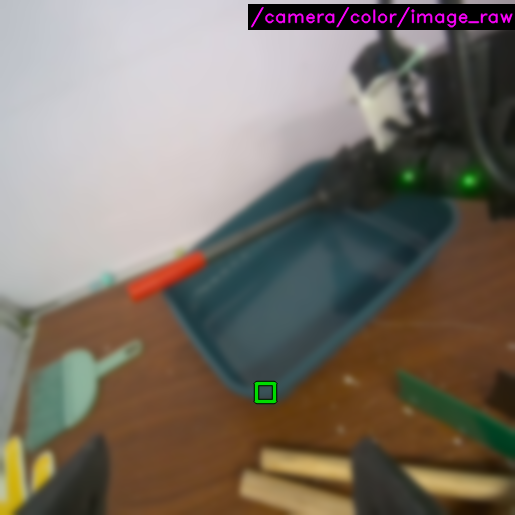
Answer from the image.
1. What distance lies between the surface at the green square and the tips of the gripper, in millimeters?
198
